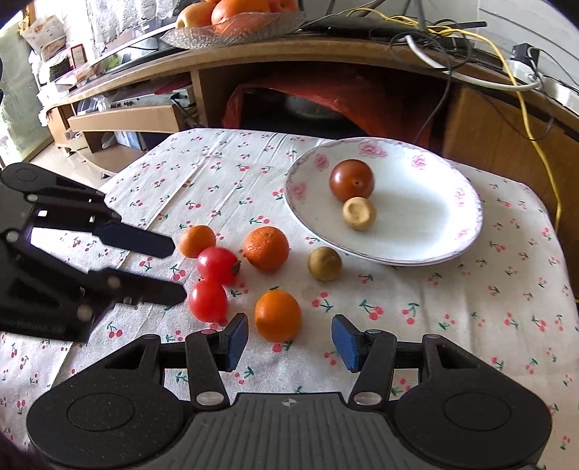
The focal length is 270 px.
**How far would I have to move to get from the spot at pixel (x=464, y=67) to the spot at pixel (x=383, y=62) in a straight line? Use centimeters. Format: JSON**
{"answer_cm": 9.9}

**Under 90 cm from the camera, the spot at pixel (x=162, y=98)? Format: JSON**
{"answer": true}

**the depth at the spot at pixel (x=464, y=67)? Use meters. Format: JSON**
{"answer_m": 0.200}

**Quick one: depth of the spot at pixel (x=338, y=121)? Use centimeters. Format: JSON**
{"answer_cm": 40.7}

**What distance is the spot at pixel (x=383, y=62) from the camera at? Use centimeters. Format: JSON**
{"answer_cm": 24.7}

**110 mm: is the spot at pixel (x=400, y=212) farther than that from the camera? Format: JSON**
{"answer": true}

